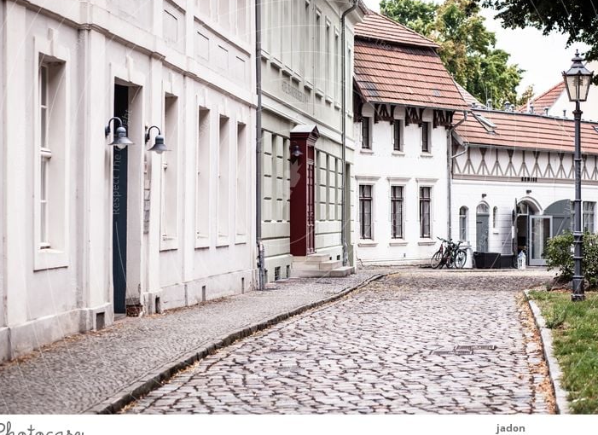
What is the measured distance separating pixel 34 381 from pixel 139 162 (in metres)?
7.04

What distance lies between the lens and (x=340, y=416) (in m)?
8.36

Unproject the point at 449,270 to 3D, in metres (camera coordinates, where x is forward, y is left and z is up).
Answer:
(39.92, -4.76, -1.69)

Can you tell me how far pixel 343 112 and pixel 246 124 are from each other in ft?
42.9

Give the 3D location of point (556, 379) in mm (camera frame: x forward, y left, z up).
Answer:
(10393, -2121, -1338)

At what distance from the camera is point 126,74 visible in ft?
51.5

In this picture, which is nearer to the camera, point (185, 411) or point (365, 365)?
point (185, 411)

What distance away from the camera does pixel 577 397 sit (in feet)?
30.6

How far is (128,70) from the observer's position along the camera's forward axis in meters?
15.7

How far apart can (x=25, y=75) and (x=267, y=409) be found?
15.1ft

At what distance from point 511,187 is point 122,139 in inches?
1544

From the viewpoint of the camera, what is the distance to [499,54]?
15449 mm

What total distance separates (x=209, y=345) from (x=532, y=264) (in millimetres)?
41141

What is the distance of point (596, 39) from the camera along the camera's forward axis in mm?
16402

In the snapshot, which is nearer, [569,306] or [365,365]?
[365,365]

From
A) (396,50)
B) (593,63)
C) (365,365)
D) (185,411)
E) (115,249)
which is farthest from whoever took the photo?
(396,50)

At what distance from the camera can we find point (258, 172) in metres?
24.6

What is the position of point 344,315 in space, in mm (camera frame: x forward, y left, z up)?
(18860, -677, -1462)

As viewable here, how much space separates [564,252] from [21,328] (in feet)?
48.2

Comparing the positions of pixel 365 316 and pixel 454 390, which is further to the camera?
pixel 365 316

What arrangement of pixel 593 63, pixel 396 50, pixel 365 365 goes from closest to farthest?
1. pixel 365 365
2. pixel 593 63
3. pixel 396 50

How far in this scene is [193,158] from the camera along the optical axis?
63.7ft

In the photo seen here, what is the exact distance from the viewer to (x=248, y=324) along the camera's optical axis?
15811 mm
